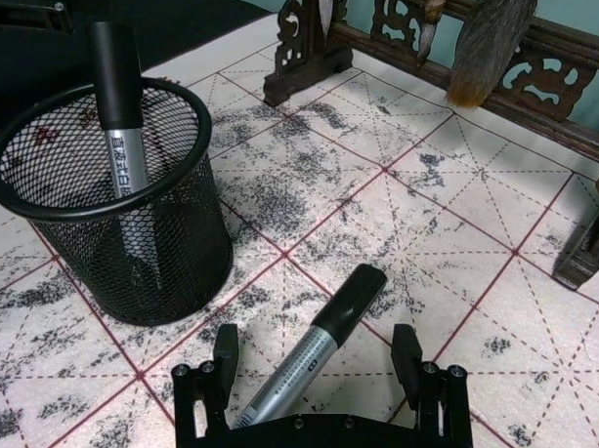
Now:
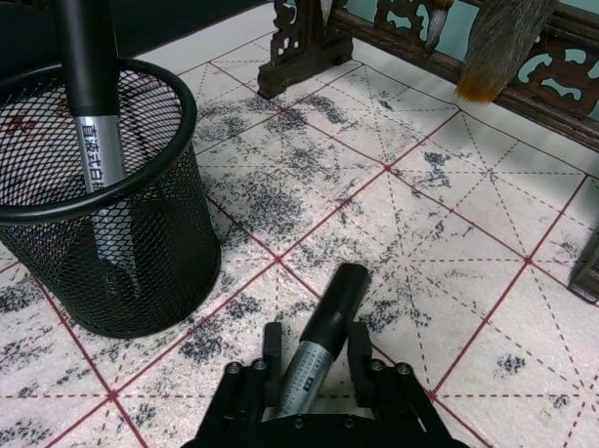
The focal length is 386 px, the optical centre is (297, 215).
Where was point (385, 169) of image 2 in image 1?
[383, 170]
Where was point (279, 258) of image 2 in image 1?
[286, 253]
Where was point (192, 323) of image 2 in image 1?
[208, 312]
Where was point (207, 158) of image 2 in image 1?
[218, 163]
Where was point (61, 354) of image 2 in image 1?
[93, 340]
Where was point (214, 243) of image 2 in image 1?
[227, 240]
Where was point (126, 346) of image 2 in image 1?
[150, 333]
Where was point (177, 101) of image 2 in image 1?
[194, 115]
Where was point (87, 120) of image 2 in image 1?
[116, 133]
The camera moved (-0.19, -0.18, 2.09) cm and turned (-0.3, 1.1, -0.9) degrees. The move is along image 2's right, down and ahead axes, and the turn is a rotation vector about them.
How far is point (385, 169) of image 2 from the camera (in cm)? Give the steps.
Same point in image 1: (383, 170)
Lens distortion: small
With the camera's turn undone = (383, 170) rotated by (0.3, -1.1, 0.9) degrees = (376, 169)
Disparity in x = 376 - 385 = -9 px, too small to triangulate
Estimated depth: about 26.0 cm
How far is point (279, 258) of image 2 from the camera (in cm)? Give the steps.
Same point in image 1: (286, 253)
Lens distortion: small
With the camera's turn undone = (286, 253) rotated by (0.3, -1.1, 0.9) degrees = (278, 251)
Disparity in y = 251 - 258 = -7 px, too small to triangulate
Estimated depth: about 21.4 cm
